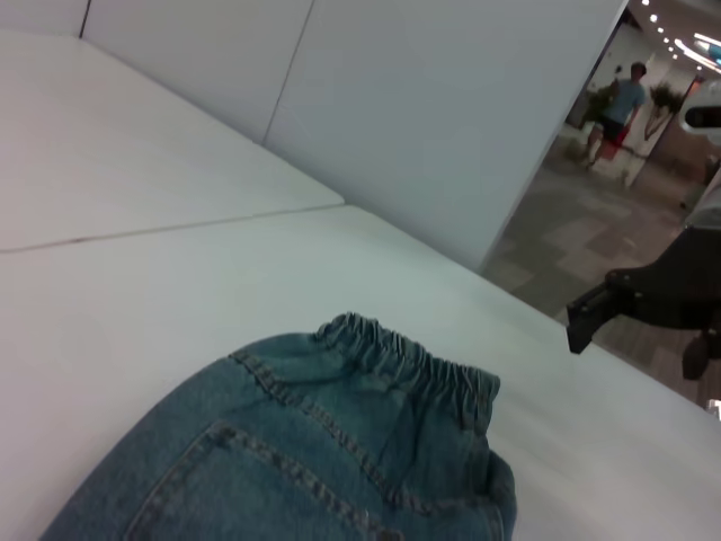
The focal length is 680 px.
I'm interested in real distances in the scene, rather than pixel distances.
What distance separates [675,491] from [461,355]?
0.203 m

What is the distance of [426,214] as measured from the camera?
93.6cm

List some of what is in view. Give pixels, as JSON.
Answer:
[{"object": "person", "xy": [616, 107]}, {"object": "shorts", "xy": [316, 462]}, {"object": "waist", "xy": [410, 365]}]

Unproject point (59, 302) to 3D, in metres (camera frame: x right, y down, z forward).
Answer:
(-0.197, 0.020, 0.466)

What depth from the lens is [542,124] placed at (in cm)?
84.8

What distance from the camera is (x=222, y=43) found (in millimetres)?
1034

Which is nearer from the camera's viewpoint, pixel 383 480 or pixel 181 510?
pixel 181 510

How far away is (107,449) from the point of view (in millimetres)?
367

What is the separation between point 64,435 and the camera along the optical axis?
0.363m

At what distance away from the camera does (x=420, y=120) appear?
91.5 cm

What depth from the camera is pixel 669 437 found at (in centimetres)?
64.5

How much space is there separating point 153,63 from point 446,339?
28.50 inches

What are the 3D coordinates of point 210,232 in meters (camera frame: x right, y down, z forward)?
(-0.138, -0.040, 0.666)

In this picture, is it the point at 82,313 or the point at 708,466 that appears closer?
the point at 82,313

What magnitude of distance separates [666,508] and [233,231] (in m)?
0.452

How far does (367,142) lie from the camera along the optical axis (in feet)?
3.137

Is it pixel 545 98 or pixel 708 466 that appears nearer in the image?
pixel 708 466

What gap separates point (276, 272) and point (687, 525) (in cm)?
39.4
